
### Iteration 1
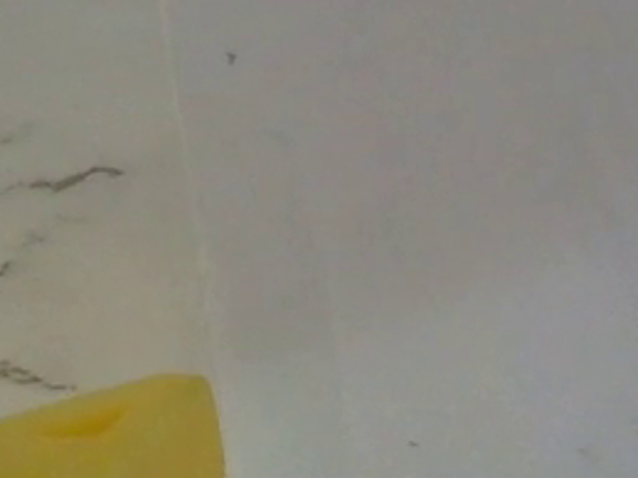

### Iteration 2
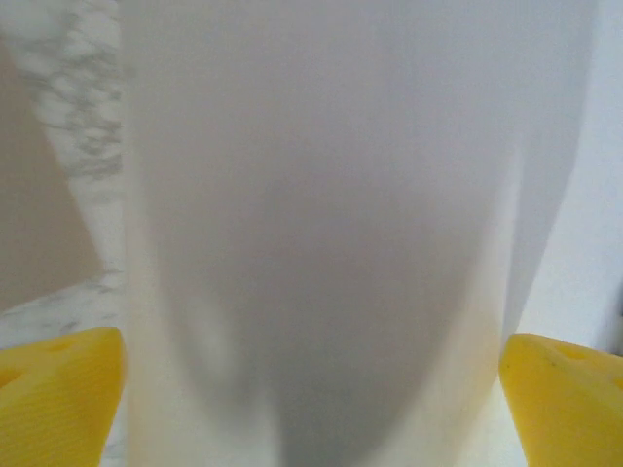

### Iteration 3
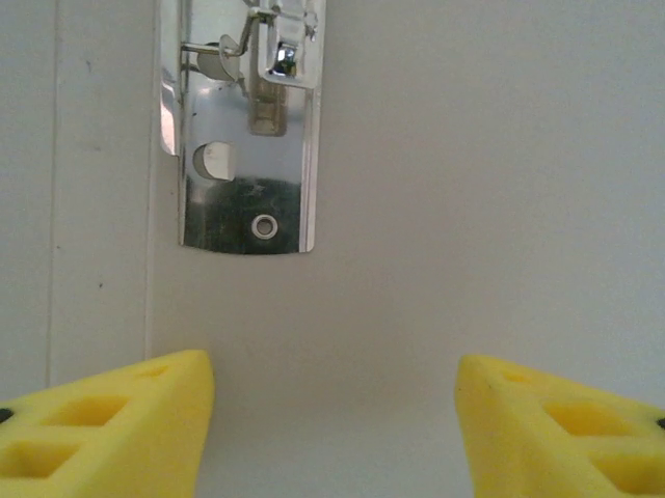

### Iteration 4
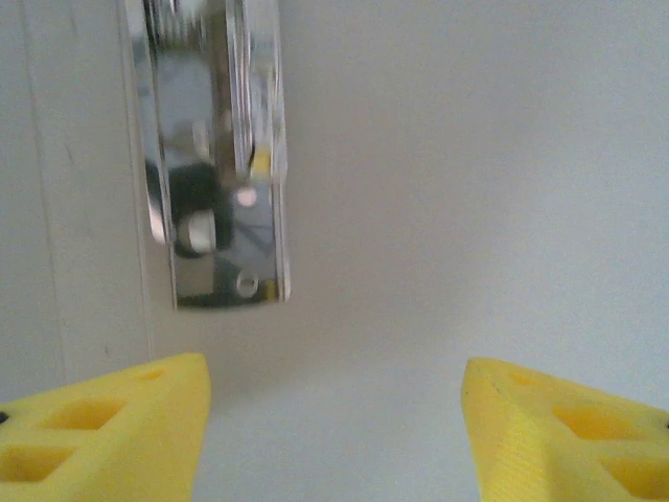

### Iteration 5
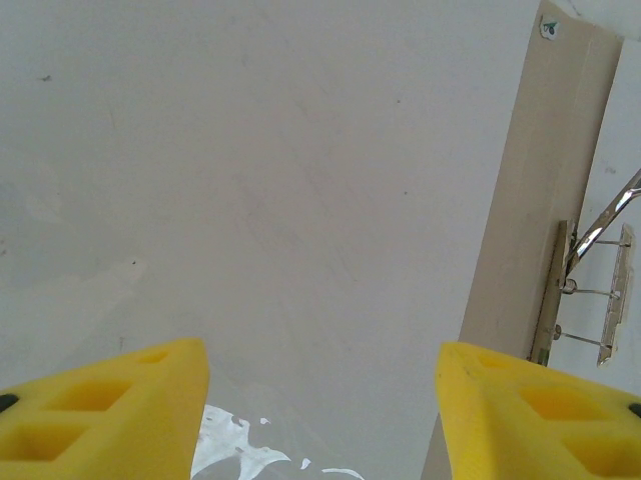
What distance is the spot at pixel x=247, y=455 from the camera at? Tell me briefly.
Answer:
155 mm.
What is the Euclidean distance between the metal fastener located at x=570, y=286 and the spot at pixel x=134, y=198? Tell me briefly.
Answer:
About 215 mm apart.
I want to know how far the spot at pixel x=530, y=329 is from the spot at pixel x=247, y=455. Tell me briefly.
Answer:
151 mm or so.
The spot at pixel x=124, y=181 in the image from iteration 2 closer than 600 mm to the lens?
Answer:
yep
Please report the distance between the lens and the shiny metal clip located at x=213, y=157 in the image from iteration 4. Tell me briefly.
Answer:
Estimated at 107 mm.
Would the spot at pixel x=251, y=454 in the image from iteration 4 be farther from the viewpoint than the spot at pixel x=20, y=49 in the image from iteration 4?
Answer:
yep
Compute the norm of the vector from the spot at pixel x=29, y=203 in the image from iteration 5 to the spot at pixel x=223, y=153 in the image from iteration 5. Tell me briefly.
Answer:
Around 66 mm, point to point.
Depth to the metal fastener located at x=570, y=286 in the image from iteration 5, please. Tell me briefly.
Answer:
Somewhere near 208 mm.
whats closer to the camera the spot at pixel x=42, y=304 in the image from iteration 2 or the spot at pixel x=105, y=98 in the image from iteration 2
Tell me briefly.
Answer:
The spot at pixel x=42, y=304 in the image from iteration 2 is in front.
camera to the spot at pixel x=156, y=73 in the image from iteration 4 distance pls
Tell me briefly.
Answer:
Around 101 mm.
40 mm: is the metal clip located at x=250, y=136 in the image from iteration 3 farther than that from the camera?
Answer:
yep
